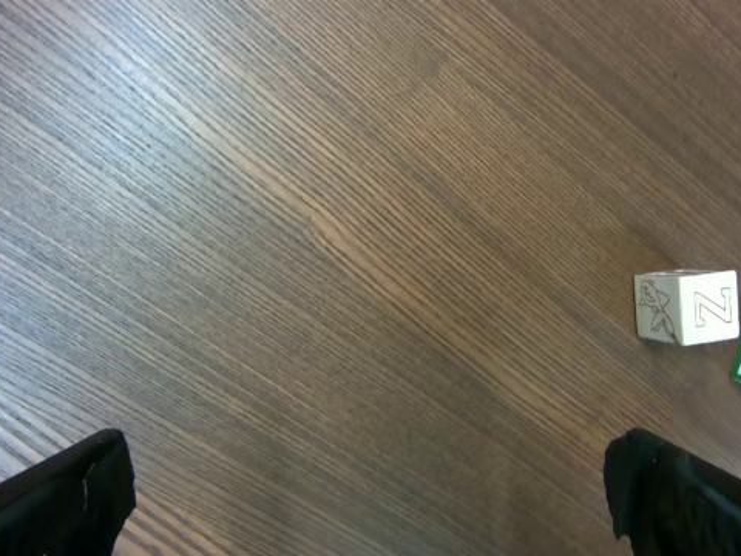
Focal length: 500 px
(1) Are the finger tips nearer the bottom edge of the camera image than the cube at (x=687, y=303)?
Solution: yes
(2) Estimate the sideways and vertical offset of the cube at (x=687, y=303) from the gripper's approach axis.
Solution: right: 0.132 m, down: 0.031 m
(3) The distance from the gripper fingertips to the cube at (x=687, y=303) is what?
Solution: around 0.178 m
